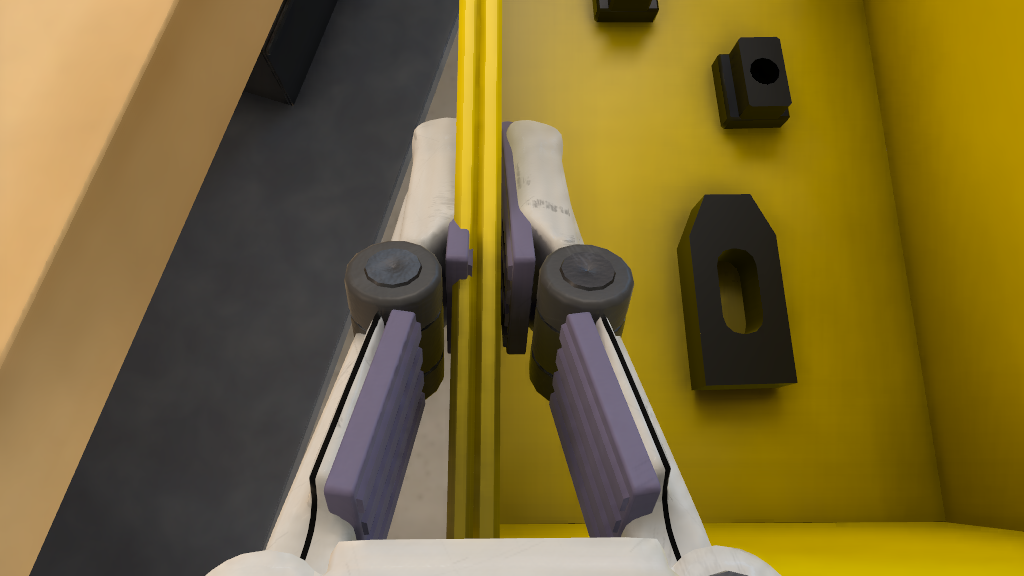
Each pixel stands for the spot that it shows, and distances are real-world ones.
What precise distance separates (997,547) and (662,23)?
20.3 cm

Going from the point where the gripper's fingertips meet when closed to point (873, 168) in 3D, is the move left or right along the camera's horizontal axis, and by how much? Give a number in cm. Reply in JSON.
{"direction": "right", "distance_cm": 14.1}

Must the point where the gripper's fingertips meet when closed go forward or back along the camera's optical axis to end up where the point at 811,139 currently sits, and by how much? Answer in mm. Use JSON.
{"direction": "forward", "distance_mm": 115}

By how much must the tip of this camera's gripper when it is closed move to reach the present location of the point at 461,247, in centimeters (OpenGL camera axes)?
(-0.3, -1.0, 2.8)

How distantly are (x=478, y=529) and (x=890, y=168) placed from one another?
22.6 cm

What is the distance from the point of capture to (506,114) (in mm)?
245

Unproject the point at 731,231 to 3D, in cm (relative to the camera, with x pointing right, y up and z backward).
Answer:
(7.4, 1.9, -22.3)

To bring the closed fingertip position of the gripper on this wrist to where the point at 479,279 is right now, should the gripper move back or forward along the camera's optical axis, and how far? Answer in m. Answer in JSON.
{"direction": "back", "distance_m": 0.026}

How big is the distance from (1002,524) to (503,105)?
20.8 centimetres

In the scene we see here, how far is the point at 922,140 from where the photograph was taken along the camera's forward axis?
0.760 feet

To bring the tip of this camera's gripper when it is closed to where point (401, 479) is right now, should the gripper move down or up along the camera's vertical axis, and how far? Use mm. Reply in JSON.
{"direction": "down", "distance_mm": 45}

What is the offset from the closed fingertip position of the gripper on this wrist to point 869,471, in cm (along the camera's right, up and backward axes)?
(12.4, -7.7, -8.4)

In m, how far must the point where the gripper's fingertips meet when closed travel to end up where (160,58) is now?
0.089

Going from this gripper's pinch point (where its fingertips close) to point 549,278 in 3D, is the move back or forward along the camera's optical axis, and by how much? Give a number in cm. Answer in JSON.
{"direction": "back", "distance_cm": 3.4}

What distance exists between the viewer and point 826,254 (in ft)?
0.783

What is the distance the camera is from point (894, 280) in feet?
0.780

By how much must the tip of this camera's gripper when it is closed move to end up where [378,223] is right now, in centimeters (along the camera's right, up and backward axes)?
(-14.0, 5.4, -58.2)

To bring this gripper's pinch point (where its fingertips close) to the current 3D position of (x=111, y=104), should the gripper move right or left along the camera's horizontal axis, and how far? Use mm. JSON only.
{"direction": "left", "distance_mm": 85}

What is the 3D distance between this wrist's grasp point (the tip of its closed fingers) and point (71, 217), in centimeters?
9.0

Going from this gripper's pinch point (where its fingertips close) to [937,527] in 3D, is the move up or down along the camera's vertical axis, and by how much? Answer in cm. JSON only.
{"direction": "down", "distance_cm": 8.8}
